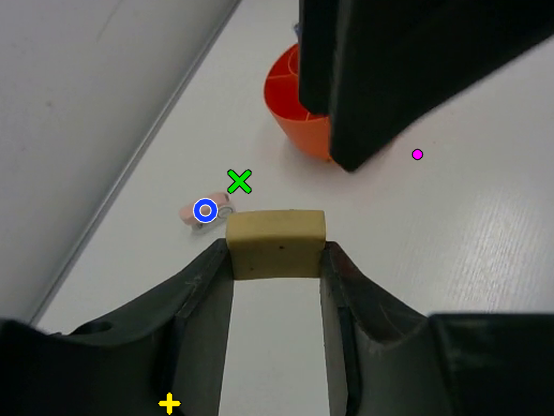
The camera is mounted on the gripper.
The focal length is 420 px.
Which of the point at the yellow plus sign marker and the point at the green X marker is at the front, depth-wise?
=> point at the yellow plus sign marker
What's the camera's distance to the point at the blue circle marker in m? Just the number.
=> 0.537
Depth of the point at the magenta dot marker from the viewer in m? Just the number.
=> 0.480
